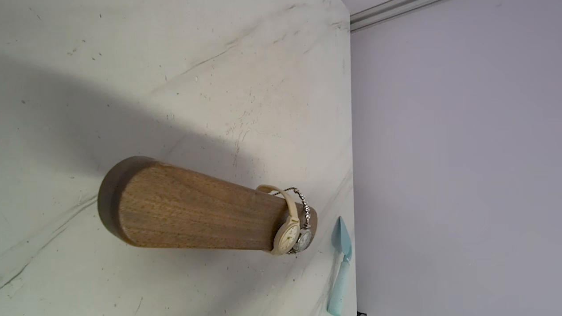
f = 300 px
Input: the wooden stand how wide
Report lengths in cm. Return JSON.
Output: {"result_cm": 4.7}
